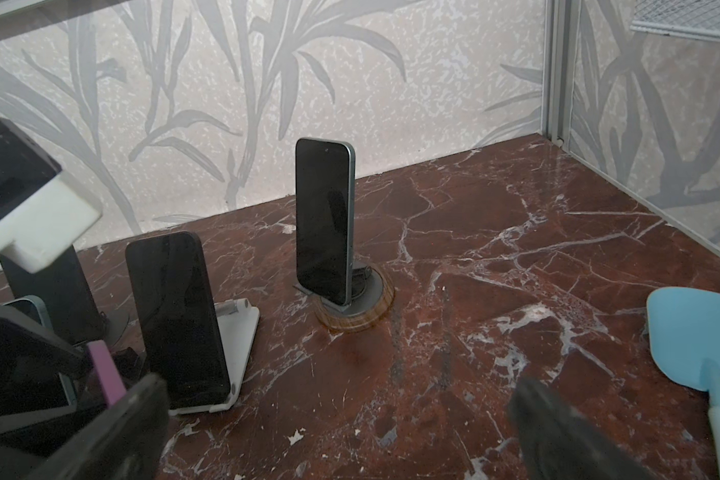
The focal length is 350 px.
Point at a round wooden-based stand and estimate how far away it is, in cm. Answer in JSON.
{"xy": [349, 318], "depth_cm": 35.8}
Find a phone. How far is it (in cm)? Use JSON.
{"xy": [325, 159], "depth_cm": 31.4}
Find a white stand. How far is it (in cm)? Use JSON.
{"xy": [236, 312], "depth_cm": 39.6}
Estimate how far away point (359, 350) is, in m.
0.34
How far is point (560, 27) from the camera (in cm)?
52.9
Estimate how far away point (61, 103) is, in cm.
58.7
